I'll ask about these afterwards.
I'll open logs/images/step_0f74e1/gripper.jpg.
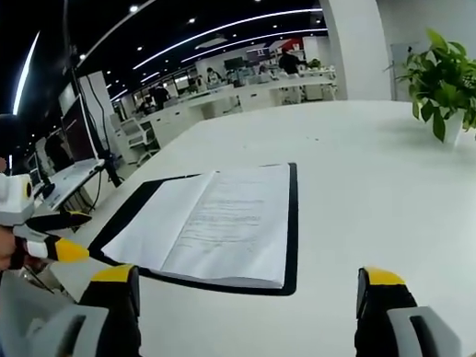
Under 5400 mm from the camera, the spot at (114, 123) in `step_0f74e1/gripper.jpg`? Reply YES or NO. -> YES.
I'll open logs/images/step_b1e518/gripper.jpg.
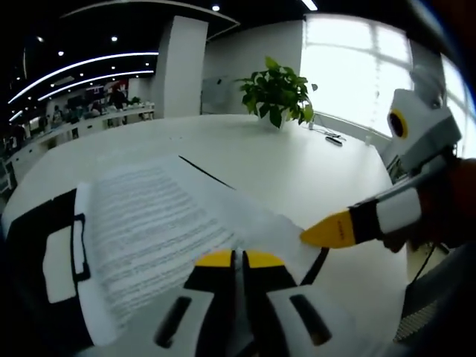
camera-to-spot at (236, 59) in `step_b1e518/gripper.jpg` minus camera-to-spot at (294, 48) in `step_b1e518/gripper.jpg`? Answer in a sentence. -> The depth gap between the spot at (294, 48) in `step_b1e518/gripper.jpg` and the farther spot at (236, 59) in `step_b1e518/gripper.jpg` is 764 mm.
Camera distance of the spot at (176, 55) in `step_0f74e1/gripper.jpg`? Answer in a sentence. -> In camera coordinates, the spot at (176, 55) in `step_0f74e1/gripper.jpg` has a depth of 5115 mm.
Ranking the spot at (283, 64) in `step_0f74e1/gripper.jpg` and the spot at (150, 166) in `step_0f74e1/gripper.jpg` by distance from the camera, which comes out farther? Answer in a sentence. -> From the camera's viewpoint, the farther of the spot at (283, 64) in `step_0f74e1/gripper.jpg` and the spot at (150, 166) in `step_0f74e1/gripper.jpg` is the spot at (283, 64) in `step_0f74e1/gripper.jpg`.
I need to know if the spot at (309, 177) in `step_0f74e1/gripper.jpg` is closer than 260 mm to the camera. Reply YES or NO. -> NO.
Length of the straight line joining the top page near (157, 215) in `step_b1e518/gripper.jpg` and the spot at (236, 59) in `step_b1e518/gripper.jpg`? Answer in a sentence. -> The vector from the top page near (157, 215) in `step_b1e518/gripper.jpg` to the spot at (236, 59) in `step_b1e518/gripper.jpg` has a length of 3454 mm.
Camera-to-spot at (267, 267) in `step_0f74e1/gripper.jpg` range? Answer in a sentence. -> The spot at (267, 267) in `step_0f74e1/gripper.jpg` sits 222 mm from the camera.
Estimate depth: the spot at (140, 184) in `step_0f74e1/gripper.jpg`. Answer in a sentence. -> The camera sees the spot at (140, 184) in `step_0f74e1/gripper.jpg` at a depth of 609 mm.
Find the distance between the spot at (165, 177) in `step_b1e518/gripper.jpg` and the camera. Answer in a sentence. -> In camera coordinates, the spot at (165, 177) in `step_b1e518/gripper.jpg` has a depth of 221 mm.
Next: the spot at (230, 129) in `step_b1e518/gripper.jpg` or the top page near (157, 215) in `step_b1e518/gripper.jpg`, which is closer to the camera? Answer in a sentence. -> Of the spot at (230, 129) in `step_b1e518/gripper.jpg` and the top page near (157, 215) in `step_b1e518/gripper.jpg`, the camera is closer to the top page near (157, 215) in `step_b1e518/gripper.jpg`.
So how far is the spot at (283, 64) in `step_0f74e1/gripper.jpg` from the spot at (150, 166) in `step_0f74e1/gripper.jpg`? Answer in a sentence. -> Between the spot at (283, 64) in `step_0f74e1/gripper.jpg` and the spot at (150, 166) in `step_0f74e1/gripper.jpg`, the distance is 4286 mm.
